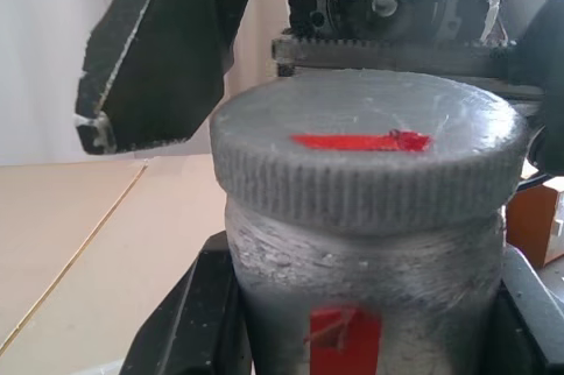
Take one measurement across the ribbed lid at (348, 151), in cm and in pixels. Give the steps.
Physical span: about 4.1 cm
Edges: (213, 147), (524, 157)
Span in the image = sqrt((524 - 213)^2 + (157 - 147)^2) = 311 px
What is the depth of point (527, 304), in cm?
6.7
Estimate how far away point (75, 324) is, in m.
0.350
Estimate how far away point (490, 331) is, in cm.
7.2
